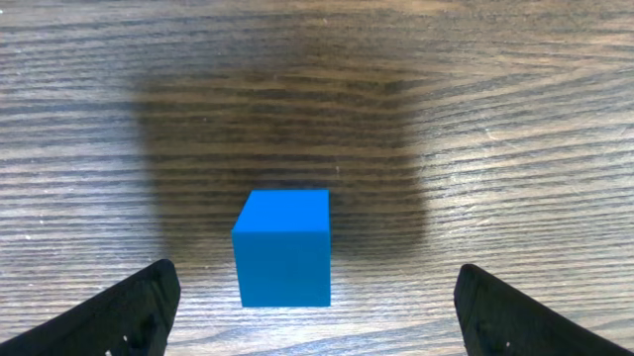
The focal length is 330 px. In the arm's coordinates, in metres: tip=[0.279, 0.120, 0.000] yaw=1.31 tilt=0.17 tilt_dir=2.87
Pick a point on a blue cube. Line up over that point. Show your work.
Blue cube: at (284, 246)
Spot straight below the gripper: (316, 280)
Offset right in the picture ≈ -0.009 m
Offset up in the picture ≈ 0.017 m
Picture right, in the arm's axes = (cos(yaw), sin(yaw)) = (cos(1.31), sin(1.31)) = (0.258, 0.966)
Picture up, in the arm's axes = (-sin(yaw), cos(yaw)) = (-0.966, 0.258)
Move = offset right · picture right + offset up · picture up = -0.009 · (0.258, 0.966) + 0.017 · (-0.966, 0.258) = (-0.019, -0.004) m
Goal = tip + move = (0.279, 0.120) + (-0.019, -0.004) = (0.260, 0.116) m
Length of the move = √((-0.019)² + (-0.004)²) = 0.019 m
Lined up before the move (within 0.02 m)? 0.019 < 0.02, so yes
